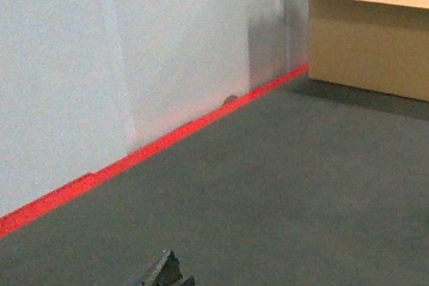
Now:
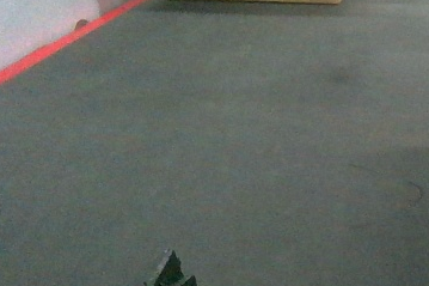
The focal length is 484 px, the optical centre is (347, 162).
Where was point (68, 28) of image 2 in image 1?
[217, 103]
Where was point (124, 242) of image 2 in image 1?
out of view
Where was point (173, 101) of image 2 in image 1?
[266, 214]
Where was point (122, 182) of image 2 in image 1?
out of view
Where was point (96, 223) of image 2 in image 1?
out of view
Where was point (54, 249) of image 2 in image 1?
out of view
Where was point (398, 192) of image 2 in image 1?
out of view
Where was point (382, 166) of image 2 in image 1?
out of view
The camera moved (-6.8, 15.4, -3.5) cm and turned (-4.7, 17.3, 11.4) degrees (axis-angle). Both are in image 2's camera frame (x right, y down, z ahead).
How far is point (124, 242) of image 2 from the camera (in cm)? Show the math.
In image 1: out of view, so can't triangulate
Depth by eye ≈ 43.3 cm
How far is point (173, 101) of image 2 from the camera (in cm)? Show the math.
In image 1: (266, 214)
Lens distortion: small
Corrected for the turn = (266, 214) rotated by (4.7, -17.3, -11.4) degrees = (114, 209)
Parallax in y = 209 - 101 = 108 px
Pixels from centre = 209 - 162 = 47 px
Depth = (focal length × move down - pixels from centre × move ahead) / parallax = (484 × 15.4 - 47 × (-3.5)) / 108 = (7453.6 - (-164.5)) / 108 = 7618.1 / 108 = 70.5 cm
